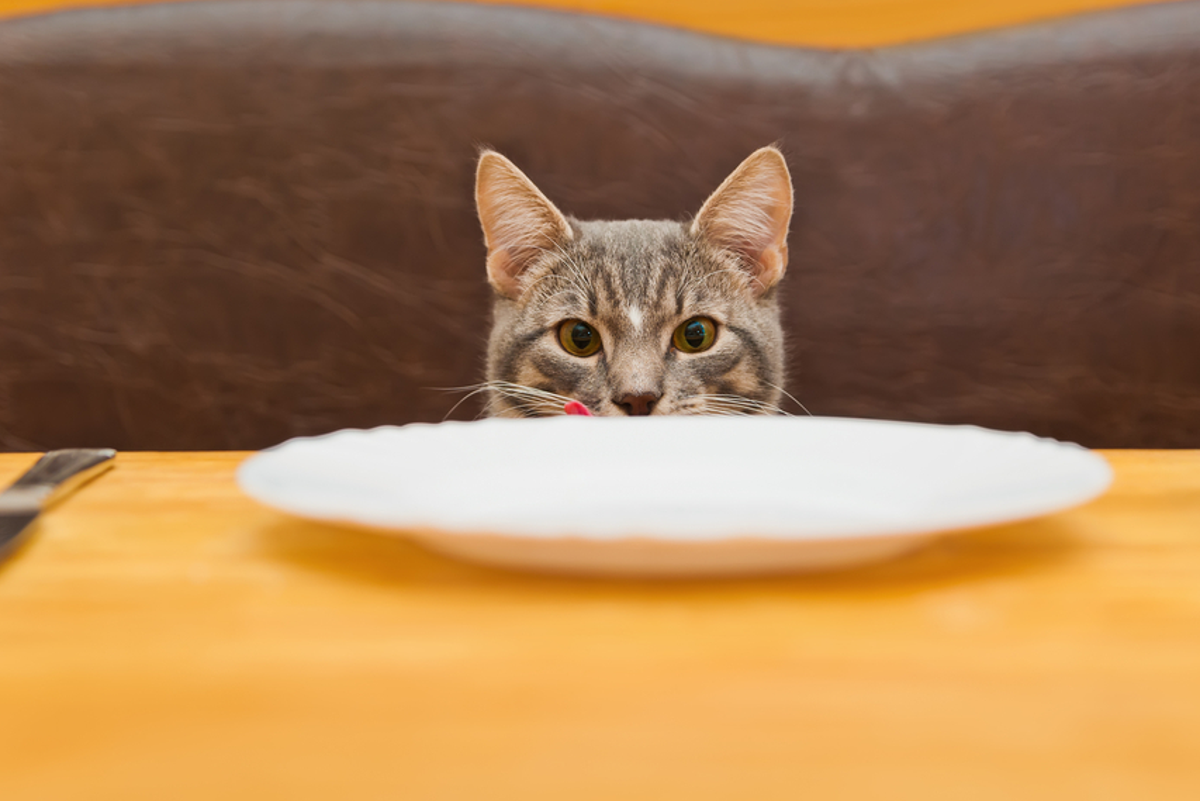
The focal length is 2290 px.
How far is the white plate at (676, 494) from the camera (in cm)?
62.9
